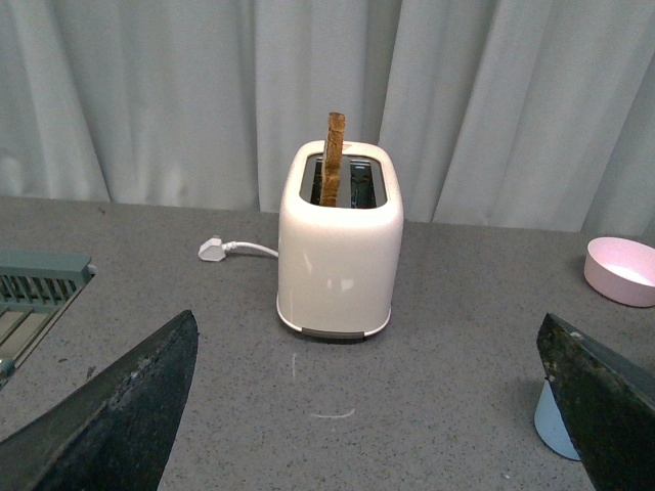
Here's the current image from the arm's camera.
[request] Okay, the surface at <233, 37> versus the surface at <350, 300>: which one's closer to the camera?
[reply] the surface at <350, 300>
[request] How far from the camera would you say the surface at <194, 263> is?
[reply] 588 millimetres
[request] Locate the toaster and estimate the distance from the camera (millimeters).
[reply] <341, 246>, 395 millimetres
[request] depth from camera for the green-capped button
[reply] not in view
